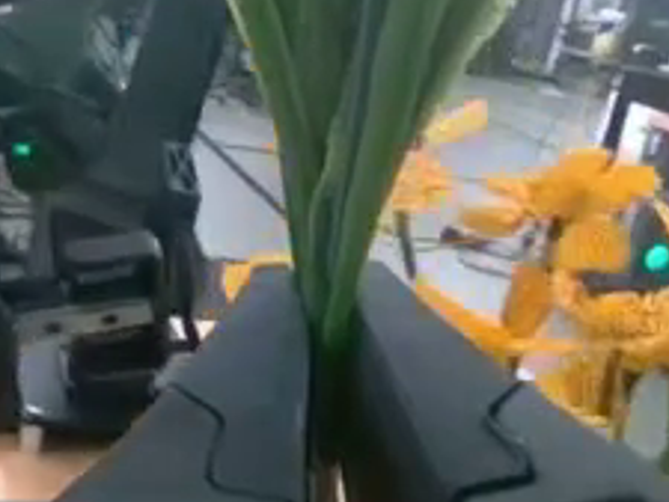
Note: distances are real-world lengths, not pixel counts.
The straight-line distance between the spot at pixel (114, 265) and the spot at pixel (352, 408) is 25.5 cm.
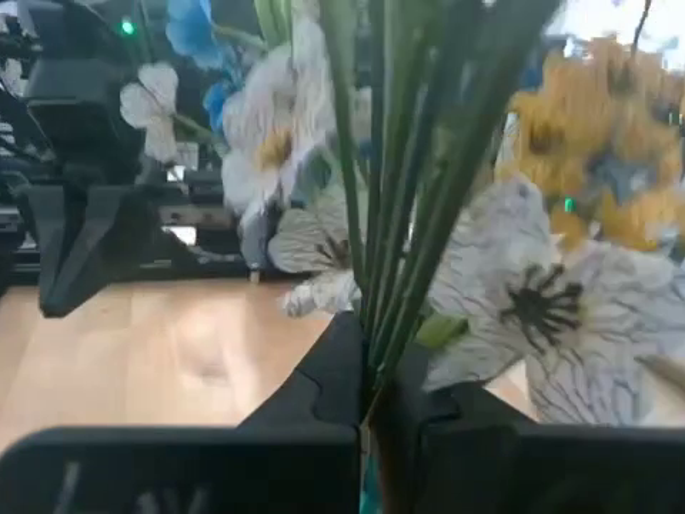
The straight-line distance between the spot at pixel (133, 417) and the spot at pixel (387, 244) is 36.8 cm.
